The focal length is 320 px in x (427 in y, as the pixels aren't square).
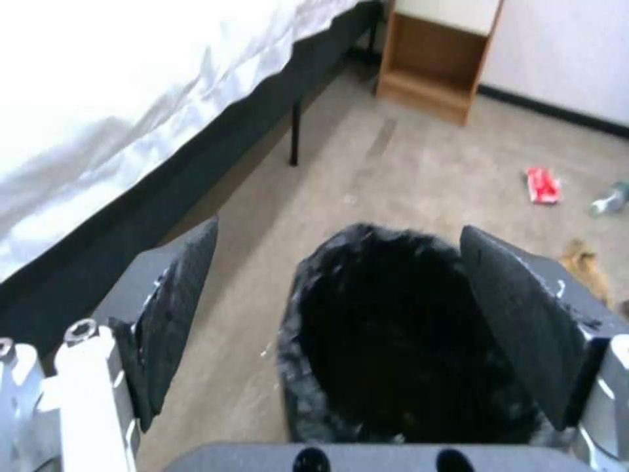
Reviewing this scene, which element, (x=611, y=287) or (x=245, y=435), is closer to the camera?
(x=245, y=435)

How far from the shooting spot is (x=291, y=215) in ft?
2.838

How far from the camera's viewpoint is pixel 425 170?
1101 millimetres

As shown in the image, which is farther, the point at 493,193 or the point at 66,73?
the point at 493,193

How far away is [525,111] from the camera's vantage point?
1.584 meters

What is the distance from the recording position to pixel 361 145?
1153mm

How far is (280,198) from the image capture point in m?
0.903

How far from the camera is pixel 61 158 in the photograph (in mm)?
273

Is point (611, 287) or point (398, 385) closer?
point (398, 385)

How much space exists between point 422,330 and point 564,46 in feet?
5.108

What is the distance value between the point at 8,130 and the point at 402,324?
1.458 ft

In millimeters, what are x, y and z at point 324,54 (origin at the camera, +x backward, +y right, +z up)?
(-903, 35, 382)

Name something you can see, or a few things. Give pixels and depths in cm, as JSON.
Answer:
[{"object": "black bag", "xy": [394, 341], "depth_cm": 46.6}]

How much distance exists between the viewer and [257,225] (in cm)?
82.2

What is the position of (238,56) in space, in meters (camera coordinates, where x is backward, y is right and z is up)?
(-0.458, -0.106, 0.192)

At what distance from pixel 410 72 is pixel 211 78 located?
133.2cm

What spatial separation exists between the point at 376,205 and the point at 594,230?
72.9 cm

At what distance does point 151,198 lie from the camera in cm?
42.5
